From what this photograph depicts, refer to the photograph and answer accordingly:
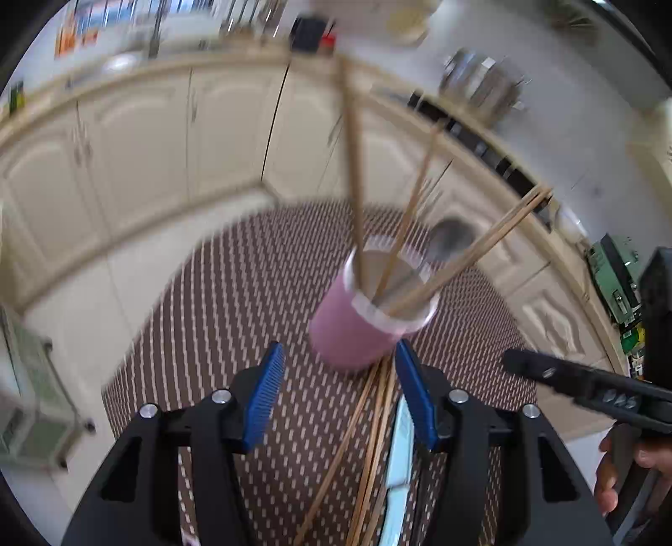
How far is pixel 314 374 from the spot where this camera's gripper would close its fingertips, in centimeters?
17.0

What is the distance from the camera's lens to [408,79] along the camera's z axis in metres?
1.073

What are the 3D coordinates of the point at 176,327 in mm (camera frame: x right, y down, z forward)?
(-184, 52, 254)

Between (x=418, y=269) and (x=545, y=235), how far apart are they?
0.672 meters

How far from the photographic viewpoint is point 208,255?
1.058 ft

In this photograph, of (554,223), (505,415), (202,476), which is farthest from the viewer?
(554,223)

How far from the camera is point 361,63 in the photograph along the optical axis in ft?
3.564

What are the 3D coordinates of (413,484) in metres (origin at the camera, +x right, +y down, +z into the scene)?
(0.092, 0.242, 0.229)

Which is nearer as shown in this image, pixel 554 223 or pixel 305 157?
pixel 554 223

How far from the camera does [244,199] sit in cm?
141.1

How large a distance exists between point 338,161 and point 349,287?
3.080 ft

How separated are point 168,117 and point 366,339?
3.543 ft

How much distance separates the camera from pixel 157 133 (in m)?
0.718

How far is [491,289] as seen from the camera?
19.66 inches

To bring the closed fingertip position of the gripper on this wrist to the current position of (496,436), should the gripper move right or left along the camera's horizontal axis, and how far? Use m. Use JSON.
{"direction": "right", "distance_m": 0.052}

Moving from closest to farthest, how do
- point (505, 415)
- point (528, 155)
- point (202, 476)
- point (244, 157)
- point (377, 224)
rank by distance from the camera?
point (202, 476), point (505, 415), point (377, 224), point (528, 155), point (244, 157)

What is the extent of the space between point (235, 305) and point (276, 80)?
3.721ft

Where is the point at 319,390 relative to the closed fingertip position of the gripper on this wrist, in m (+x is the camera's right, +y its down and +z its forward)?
(-0.019, 0.087, 0.143)

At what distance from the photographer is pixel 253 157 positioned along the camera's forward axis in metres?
1.238

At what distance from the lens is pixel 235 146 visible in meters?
1.093

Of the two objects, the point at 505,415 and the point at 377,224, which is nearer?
the point at 505,415

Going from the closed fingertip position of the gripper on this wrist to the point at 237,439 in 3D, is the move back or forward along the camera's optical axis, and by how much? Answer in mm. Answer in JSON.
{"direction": "back", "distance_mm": 69}

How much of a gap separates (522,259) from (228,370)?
2.754 ft

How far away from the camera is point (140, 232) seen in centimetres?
102.4

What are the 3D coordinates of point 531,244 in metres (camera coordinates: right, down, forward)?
(0.602, -0.115, 0.626)

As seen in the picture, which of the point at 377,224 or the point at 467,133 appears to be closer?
the point at 377,224

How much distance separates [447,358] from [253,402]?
0.345 meters
